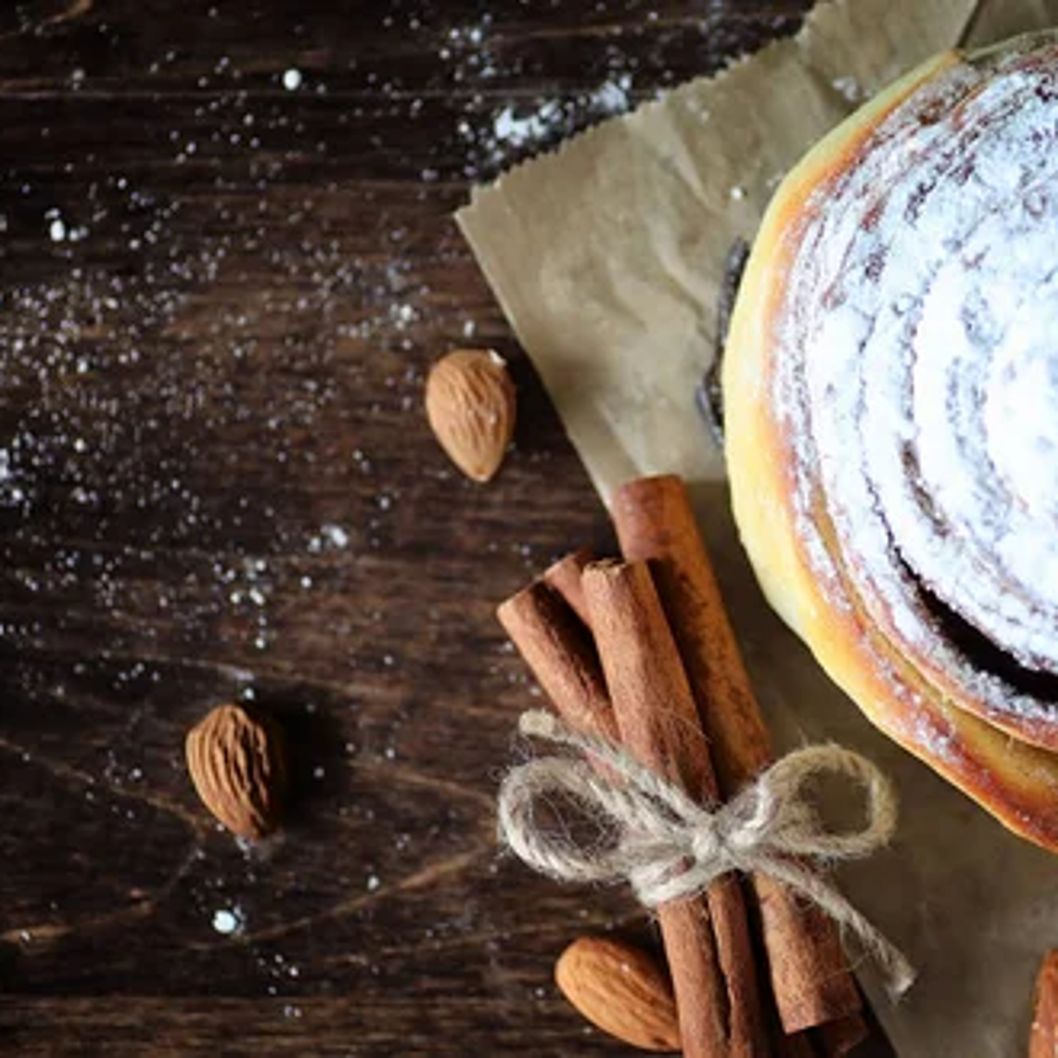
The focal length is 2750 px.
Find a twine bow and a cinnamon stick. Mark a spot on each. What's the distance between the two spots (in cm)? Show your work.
Twine bow: at (697, 831), depth ~ 39.1 cm
Cinnamon stick: at (735, 745), depth ~ 40.5 cm
Gap in the image plane ~ 1.3 cm
Depth gap = 40.5 - 39.1 = 1.4 cm
Distance = sqrt(gap in the image plane**2 + depth gap**2) = sqrt(1.3**2 + 1.4**2) = 1.9 cm
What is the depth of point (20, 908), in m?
0.438
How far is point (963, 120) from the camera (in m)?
0.358
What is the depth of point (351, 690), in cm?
43.0
